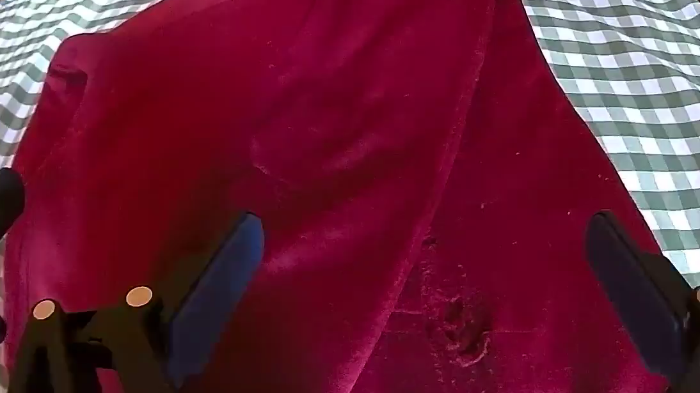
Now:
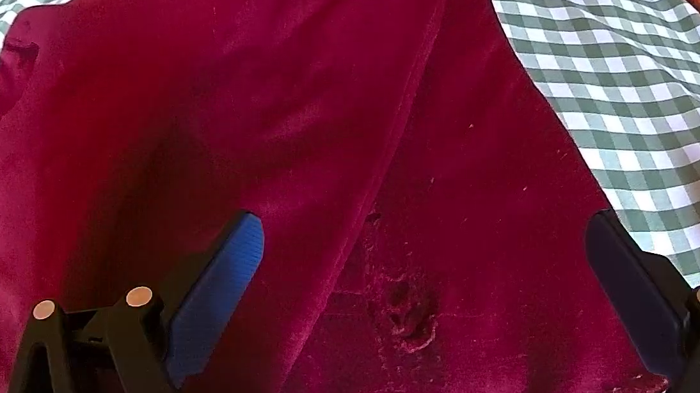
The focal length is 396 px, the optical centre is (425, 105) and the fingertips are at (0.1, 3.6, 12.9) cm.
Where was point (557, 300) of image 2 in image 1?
[596, 316]
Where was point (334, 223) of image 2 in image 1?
[393, 247]
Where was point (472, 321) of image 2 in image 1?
[523, 336]
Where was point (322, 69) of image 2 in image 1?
[376, 99]
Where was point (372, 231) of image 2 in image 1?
[429, 254]
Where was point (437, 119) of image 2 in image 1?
[484, 146]
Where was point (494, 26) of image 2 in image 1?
[535, 52]
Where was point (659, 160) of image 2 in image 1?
[693, 180]
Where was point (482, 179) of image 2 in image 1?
[526, 203]
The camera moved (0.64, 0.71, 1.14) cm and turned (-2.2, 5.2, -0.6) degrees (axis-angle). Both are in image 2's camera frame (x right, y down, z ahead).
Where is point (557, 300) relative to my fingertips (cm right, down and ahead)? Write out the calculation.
In image 1: (596, 316)
Lens distortion: too large to triangulate
Estimated depth ≈ 14.2 cm
Right of the camera ≈ 5.4 cm
Down from the camera ≈ 8.0 cm
Offset = (right, down, depth) - fingertips = (5.4, 8.0, 14.2) - (0.1, 3.6, 12.9) = (5.3, 4.4, 1.3) cm
Between the fingers? no
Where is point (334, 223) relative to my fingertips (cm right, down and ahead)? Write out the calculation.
In image 1: (393, 247)
Lens distortion: small
Without the rotation = (393, 247) rotated by (2.2, -5.2, 0.6) degrees = (356, 231)
Shift in x = 356 - 334 = 22 px
Pixels from centre = 356 - 425 = -69 px
Depth = (focal length × move right - pixels from centre × move ahead) / shift = (396 × 0.64 - (-69) × 1.14) / 22 = (253.44 - (-78.66)) / 22 = 332.1 / 22 = 15.1 cm
Right of the camera ≈ -3.6 cm
Down from the camera ≈ 4.7 cm
Offset = (right, down, depth) - fingertips = (-3.6, 4.7, 15.1) - (0.1, 3.6, 12.9) = (-3.7, 1.1, 2.2) cm
Between the fingers? no
